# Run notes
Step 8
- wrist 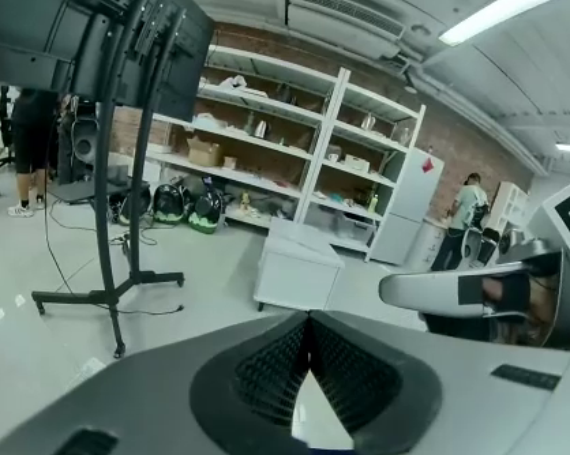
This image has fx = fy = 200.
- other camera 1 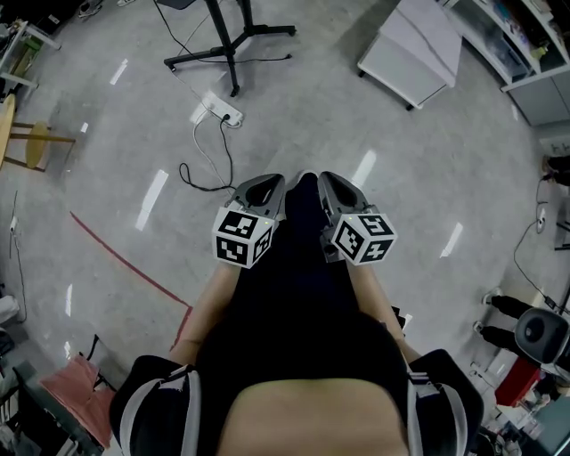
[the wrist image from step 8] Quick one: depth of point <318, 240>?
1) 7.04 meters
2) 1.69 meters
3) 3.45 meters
2) 1.69 meters
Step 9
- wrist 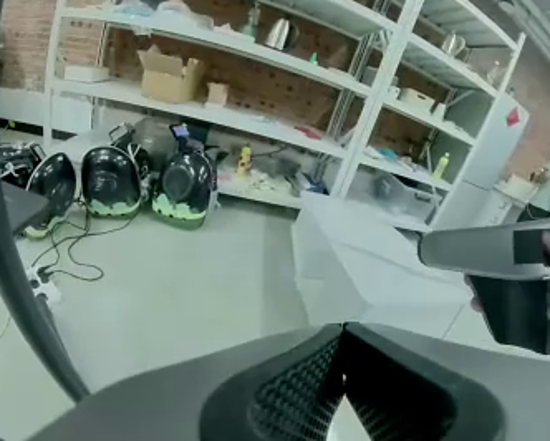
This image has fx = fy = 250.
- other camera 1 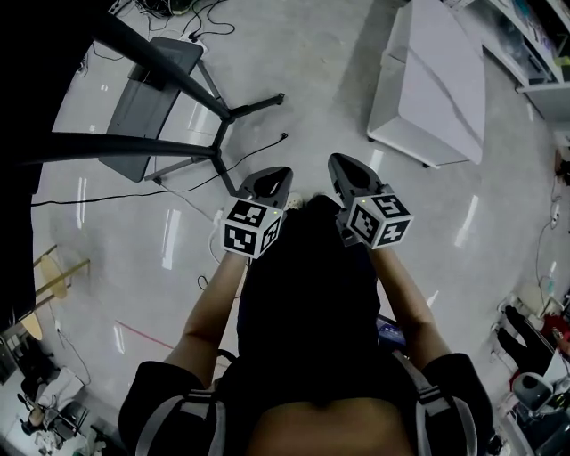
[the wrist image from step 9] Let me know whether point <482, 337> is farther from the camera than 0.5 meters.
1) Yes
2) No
1) Yes
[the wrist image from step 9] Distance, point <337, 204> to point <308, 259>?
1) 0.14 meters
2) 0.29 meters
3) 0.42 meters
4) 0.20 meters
3) 0.42 meters
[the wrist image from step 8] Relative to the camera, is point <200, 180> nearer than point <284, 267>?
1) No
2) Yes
1) No
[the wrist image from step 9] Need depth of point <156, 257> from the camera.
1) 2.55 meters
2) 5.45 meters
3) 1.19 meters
3) 1.19 meters
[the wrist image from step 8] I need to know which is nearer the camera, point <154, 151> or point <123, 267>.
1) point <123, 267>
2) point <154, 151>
1) point <123, 267>
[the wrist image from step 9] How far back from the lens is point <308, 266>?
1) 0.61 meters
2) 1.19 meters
2) 1.19 meters
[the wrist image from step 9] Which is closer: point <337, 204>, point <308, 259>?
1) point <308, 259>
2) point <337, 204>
1) point <308, 259>
